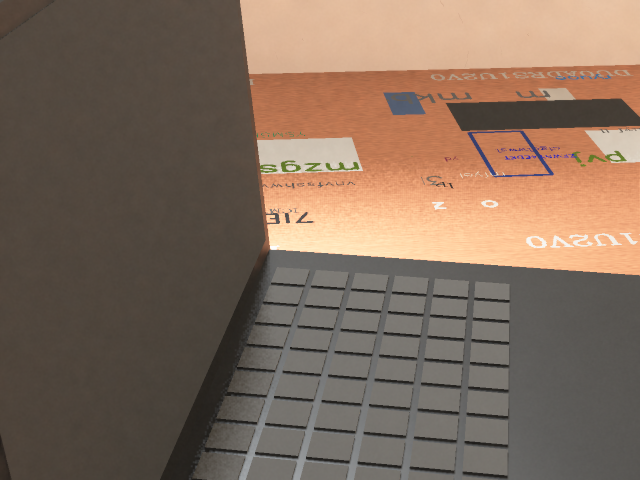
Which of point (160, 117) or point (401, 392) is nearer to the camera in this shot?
point (160, 117)

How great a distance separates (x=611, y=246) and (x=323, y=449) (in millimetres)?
251

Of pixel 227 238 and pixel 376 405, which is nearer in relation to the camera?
pixel 376 405

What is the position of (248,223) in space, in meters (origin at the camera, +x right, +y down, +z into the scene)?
(-0.033, -0.008, 0.548)

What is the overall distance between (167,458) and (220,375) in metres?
0.072

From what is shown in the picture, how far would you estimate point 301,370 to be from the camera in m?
0.488

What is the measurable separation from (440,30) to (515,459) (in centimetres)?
51.1

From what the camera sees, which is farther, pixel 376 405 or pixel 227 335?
pixel 227 335

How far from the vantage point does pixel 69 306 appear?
33.3 centimetres

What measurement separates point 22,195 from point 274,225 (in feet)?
1.138

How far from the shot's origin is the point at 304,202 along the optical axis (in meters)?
0.674

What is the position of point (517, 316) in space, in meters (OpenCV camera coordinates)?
(0.088, 0.034, 0.532)

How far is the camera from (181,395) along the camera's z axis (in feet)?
1.434

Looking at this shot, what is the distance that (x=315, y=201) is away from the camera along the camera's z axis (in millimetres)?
676

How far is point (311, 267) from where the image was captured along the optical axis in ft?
1.885

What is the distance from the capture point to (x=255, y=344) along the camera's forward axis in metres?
0.507

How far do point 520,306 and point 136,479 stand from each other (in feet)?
0.726

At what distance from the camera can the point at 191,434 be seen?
44.9cm

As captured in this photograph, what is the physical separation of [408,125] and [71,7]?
46.9 centimetres

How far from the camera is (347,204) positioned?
67.2cm

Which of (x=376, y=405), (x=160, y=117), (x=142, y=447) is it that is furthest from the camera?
(x=376, y=405)

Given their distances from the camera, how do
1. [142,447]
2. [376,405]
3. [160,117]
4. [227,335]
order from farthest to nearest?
[227,335], [376,405], [160,117], [142,447]

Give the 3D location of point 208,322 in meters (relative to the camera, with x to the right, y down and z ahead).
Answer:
(-0.045, 0.033, 0.476)
